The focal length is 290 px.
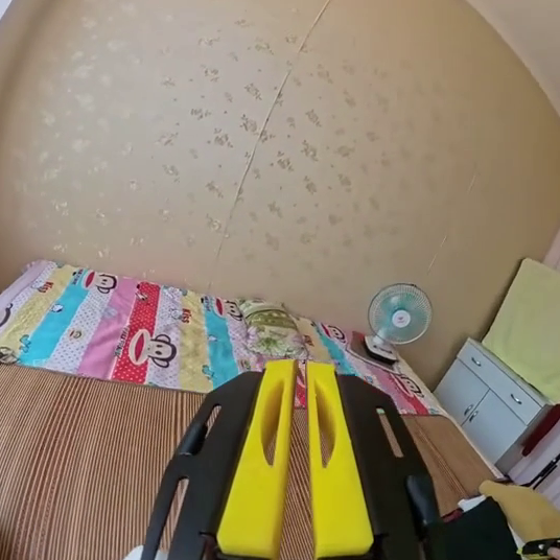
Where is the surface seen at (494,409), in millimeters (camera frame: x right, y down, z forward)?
(1867, 990, 1931)

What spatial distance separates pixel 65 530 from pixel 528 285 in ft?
11.382

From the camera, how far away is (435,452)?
103.1 centimetres

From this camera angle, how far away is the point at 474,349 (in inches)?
93.55

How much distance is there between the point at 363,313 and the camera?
2178 mm

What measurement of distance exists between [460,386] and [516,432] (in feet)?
2.444

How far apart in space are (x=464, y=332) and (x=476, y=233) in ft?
3.227

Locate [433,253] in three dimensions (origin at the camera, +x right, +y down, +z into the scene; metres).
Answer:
(1.180, -0.263, 2.153)

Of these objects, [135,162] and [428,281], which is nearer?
[135,162]

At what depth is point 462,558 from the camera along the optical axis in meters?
0.456

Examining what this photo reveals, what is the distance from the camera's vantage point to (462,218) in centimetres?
210.4

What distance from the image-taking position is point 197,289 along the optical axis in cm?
182.6

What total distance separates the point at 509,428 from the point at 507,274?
147.8 cm

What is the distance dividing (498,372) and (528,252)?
4.261 ft

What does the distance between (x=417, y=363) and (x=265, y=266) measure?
1703mm

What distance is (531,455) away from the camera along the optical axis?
1684 mm

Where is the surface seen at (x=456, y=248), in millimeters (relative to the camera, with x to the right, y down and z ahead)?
(1412, -335, 2182)

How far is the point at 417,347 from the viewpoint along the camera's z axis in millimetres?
2403

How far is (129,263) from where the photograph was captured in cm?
166.8

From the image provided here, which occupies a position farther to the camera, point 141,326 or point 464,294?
point 464,294

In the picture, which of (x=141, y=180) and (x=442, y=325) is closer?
(x=141, y=180)
